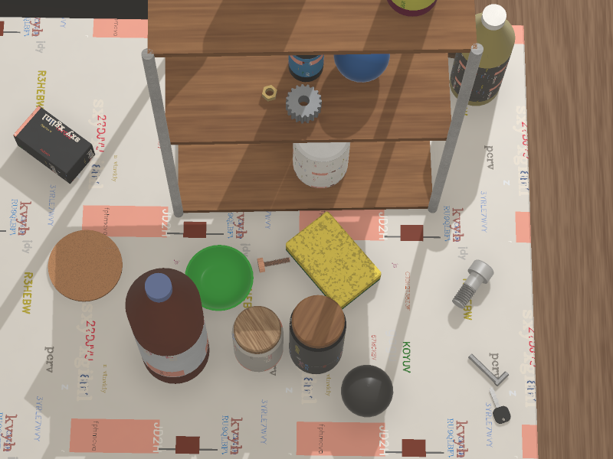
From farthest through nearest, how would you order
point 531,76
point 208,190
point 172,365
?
1. point 531,76
2. point 208,190
3. point 172,365

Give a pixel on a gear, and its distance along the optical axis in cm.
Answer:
(300,97), 190.0 cm

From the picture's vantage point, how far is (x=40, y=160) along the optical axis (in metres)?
2.153

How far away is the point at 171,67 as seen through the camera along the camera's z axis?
1926 mm

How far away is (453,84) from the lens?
2.186 m

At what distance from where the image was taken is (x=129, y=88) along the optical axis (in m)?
2.202

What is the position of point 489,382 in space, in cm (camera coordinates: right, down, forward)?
(23.7, 19.9, 208.4)

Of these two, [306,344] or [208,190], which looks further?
[208,190]

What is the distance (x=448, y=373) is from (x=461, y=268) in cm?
14.5

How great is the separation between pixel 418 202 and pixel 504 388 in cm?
27.3

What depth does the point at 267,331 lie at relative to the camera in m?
1.989

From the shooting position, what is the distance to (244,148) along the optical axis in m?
2.169

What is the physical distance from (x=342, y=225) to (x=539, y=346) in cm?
87.2

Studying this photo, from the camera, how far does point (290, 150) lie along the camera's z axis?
2.168m

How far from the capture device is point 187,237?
7.015 ft

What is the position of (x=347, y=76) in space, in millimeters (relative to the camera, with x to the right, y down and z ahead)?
(48, -180, 1892)

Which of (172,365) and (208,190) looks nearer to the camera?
(172,365)

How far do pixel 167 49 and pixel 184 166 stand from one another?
1.687 ft

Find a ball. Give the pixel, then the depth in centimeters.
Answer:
(367, 391), 201.1 centimeters
